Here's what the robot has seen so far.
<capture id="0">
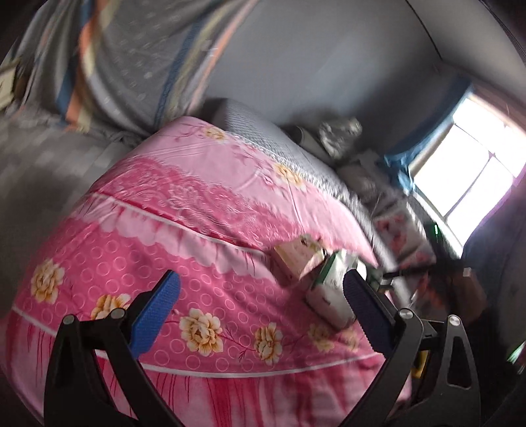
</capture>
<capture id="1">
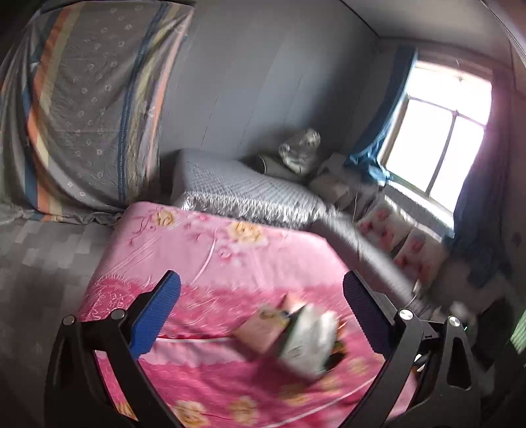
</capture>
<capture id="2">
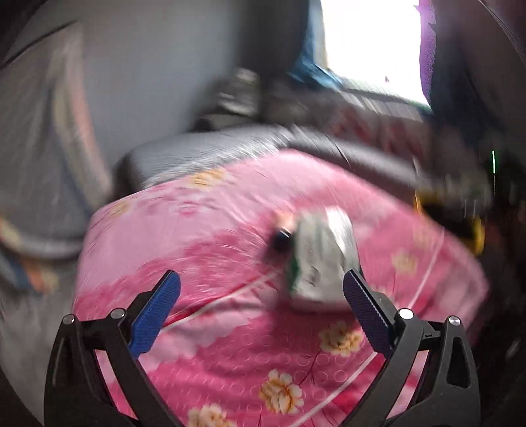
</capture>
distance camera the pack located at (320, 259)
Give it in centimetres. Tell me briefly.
Close to 24.1 centimeters.

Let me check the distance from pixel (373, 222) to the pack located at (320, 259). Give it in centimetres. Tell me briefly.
19.4 centimeters or so.

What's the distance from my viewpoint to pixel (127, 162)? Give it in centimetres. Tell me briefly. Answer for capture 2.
Roughly 127.7 centimeters.

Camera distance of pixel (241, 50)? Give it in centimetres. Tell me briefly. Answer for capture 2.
170.7 centimeters, roughly.

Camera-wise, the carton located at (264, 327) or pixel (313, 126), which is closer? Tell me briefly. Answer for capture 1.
The carton located at (264, 327).

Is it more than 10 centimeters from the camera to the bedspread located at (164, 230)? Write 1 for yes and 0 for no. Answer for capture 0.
1

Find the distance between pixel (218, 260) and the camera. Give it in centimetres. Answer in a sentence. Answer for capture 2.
The camera is 30.4 centimeters from pixel (218, 260).

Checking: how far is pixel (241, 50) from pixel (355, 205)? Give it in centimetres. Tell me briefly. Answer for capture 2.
Just about 227.5 centimeters.

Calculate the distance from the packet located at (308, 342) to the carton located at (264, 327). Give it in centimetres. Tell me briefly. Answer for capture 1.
Best guess: 8.7 centimeters.

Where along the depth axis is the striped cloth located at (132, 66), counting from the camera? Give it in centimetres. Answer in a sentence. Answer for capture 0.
That's 84.4 centimeters.

